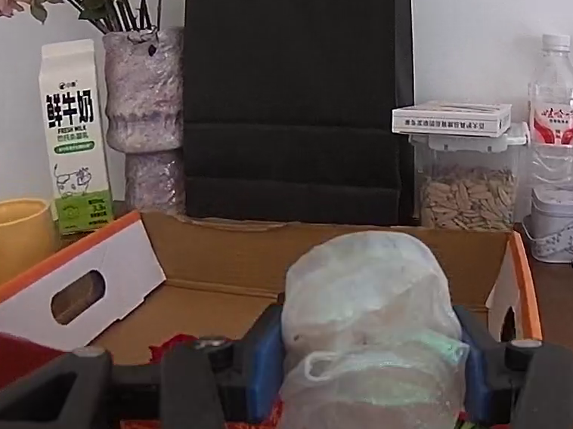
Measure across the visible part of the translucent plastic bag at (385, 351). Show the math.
Physical size ≈ 3.6 cm
Edges: (287, 347), (466, 355)
Size in the image = √((466 - 287)² + (355 - 347)²) = 179 px
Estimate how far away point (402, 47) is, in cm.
56.1
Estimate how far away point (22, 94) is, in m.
0.808
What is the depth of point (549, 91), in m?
0.603
